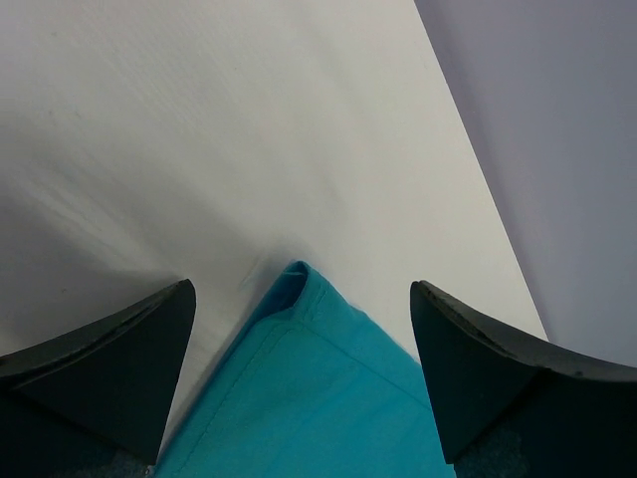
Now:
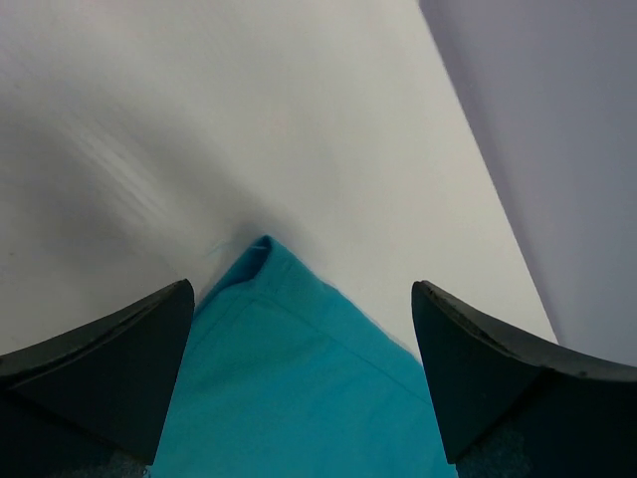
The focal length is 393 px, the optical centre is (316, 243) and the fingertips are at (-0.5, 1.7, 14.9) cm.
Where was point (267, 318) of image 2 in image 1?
[302, 347]
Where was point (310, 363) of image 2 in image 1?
[343, 392]
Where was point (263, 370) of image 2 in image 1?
[299, 403]
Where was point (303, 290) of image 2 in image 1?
[336, 316]
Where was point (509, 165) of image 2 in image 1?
[508, 178]
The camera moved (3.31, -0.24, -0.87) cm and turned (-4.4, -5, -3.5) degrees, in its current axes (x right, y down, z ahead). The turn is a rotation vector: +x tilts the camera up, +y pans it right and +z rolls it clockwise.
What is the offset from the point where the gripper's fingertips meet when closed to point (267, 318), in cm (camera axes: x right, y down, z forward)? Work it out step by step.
Same point in image 1: (302, 347)
Lens distortion: small
With the camera's turn undone = (302, 347) rotated by (4.4, 5, 3.5) degrees = (331, 315)
Disparity in x = 331 − 267 = 64 px
Pixels from centre = 331 − 316 = 15 px
Depth = (focal length × move right − pixels from centre × move ahead) ÷ disparity = (393 × 3.31 − 15 × (-0.87)) ÷ 64 = (1300.83 − (-13.05)) ÷ 64 = 1313.88 ÷ 64 = 20.5 cm
Right of the camera = (x − centre x) × depth ÷ focal length = (267 − 316) × 20.5 ÷ 393 = -2.6 cm
Down from the camera = (y − centre y) × depth ÷ focal length = (318 − 243) × 20.5 ÷ 393 = 3.9 cm
Offset = (right, down, depth) − fingertips = (-2.6, 3.9, 20.5) − (-0.5, 1.7, 14.9) = (-2.1, 2.2, 5.6) cm
Between the fingers? no
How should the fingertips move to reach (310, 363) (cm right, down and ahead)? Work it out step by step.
Same point in image 1: (343, 392)
Lens distortion: small
With the camera's turn undone = (343, 392) rotated by (4.4, 5, 3.5) degrees = (368, 362)
Disparity in x = 368 − 310 = 58 px
Pixels from centre = 368 − 316 = 52 px
Depth = (focal length × move right − pixels from centre × move ahead) ÷ disparity = (393 × 3.31 − 52 × (-0.87)) ÷ 58 = (1300.83 − (-45.24)) ÷ 58 = 1346.07 ÷ 58 = 23.2 cm
Right of the camera = (x − centre x) × depth ÷ focal length = (310 − 316) × 23.2 ÷ 393 = -0.4 cm
Down from the camera = (y − centre y) × depth ÷ focal length = (363 − 243) × 23.2 ÷ 393 = 7.1 cm
Offset = (right, down, depth) − fingertips = (-0.4, 7.1, 23.2) − (-0.5, 1.7, 14.9) = (0.1, 5.4, 8.3) cm
Between the fingers? no
